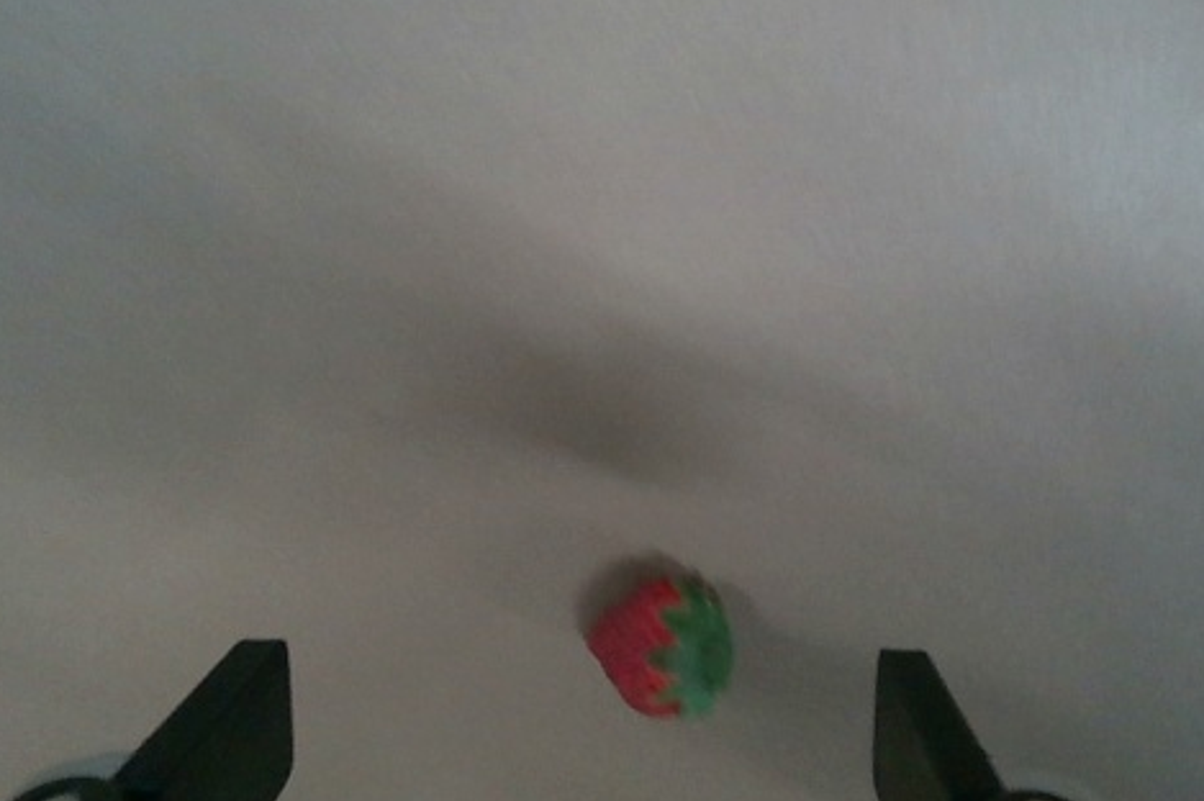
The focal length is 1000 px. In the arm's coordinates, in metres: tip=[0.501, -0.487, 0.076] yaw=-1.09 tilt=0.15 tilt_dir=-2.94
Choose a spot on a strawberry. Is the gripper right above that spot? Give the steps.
Strawberry: at (658, 640)
Where the gripper would land: (618, 508)
Error right in the image ≈ 0.009 m
Error up in the image ≈ -0.026 m
Image right, in the arm's axes = (cos(yaw), sin(yaw)) = (cos(-1.09), sin(-1.09)) = (0.462, -0.887)
Image up, in the arm's axes = (-sin(yaw), cos(yaw)) = (0.887, 0.462)
Move = error right × image right + error up × image up = 0.009 × (0.462, -0.887) + (-0.026) × (0.887, 0.462) = (-0.019, -0.020) m
Target = tip + move = (0.501, -0.487) + (-0.019, -0.020) = (0.482, -0.507) m
Length of the move = √((-0.019)² + (-0.020)²) = 0.028 m
Lined up (within 0.02 m)? 0.028 ≥ 0.02, so no
